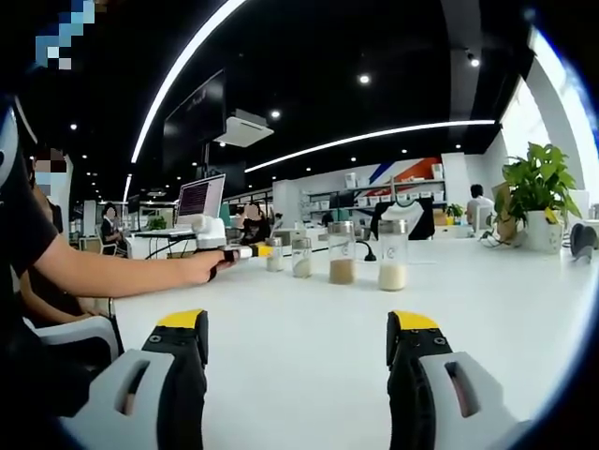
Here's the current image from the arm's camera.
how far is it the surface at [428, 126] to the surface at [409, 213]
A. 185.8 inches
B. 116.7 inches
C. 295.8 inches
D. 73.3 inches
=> B
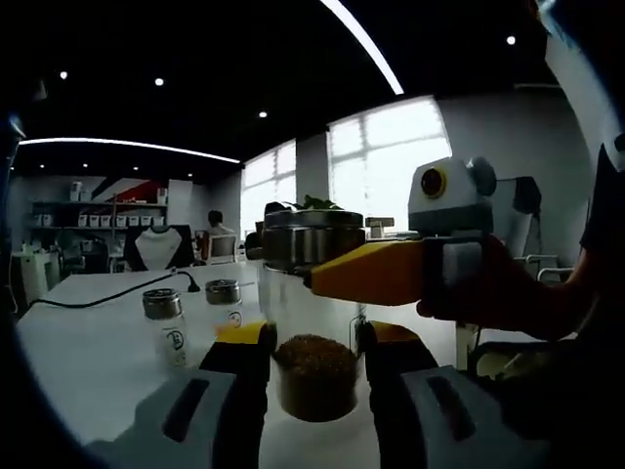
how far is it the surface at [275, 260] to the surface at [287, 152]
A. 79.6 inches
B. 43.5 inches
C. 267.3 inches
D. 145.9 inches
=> D
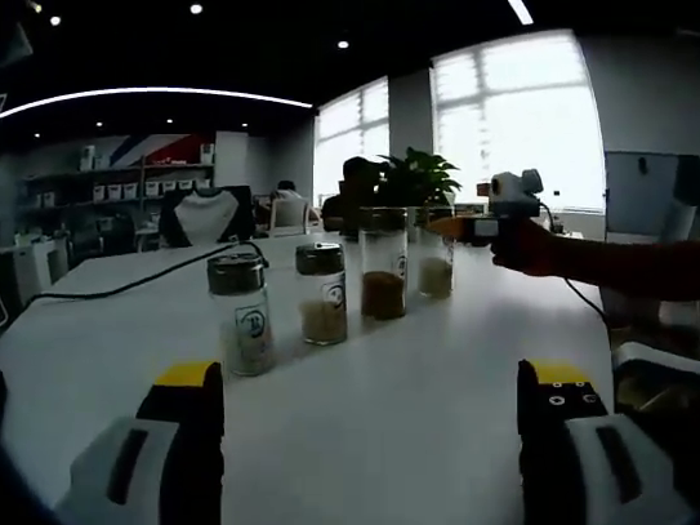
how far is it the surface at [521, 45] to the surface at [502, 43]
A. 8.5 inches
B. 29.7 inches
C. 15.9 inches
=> A
